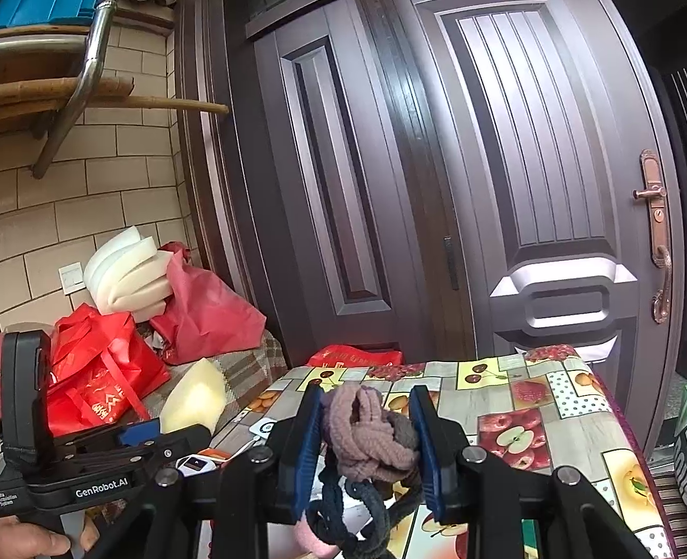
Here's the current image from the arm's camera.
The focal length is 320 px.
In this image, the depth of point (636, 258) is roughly 67.4 centimeters.
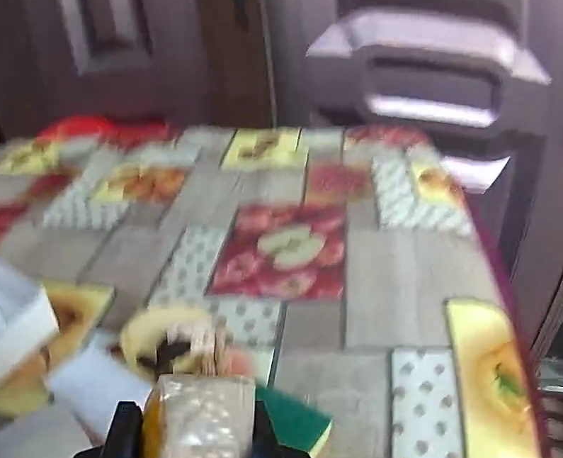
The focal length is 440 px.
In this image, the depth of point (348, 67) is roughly 83.8 centimeters.
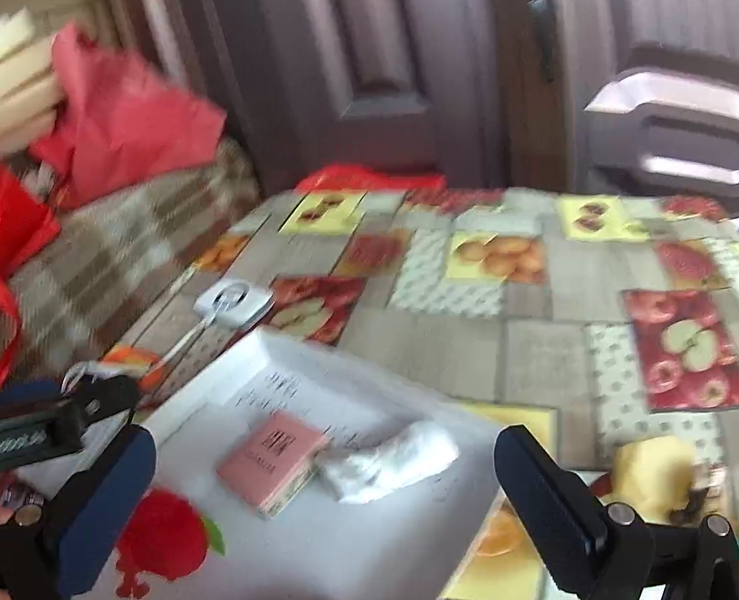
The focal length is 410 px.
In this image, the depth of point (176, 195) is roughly 59.6 centimeters.
